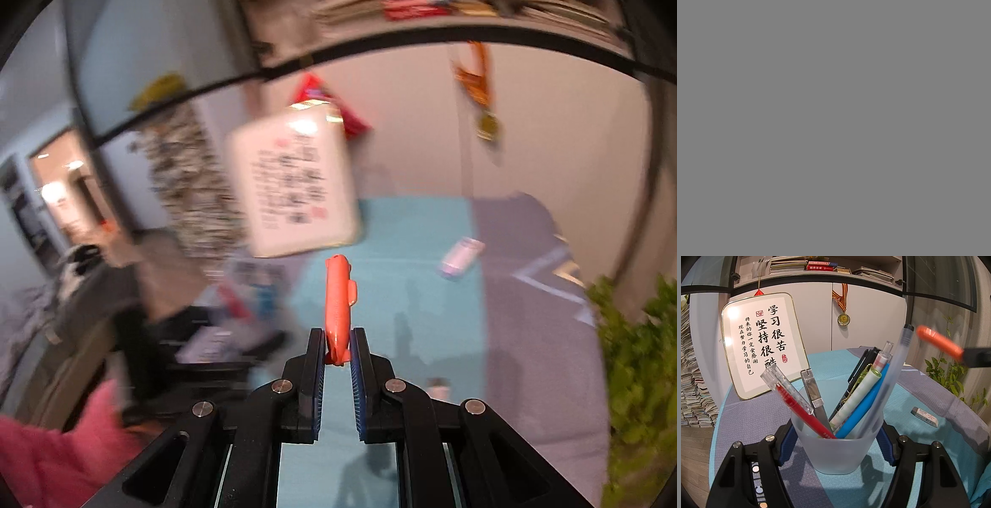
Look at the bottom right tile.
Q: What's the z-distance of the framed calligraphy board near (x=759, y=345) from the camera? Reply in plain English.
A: From the viewpoint of this photo, the framed calligraphy board near (x=759, y=345) is 9.1 inches away.
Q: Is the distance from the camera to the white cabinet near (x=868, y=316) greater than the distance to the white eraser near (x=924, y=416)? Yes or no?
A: Yes.
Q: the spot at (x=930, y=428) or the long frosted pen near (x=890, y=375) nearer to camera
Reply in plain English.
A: Of the spot at (x=930, y=428) and the long frosted pen near (x=890, y=375), the one in front from the camera's view is the long frosted pen near (x=890, y=375).
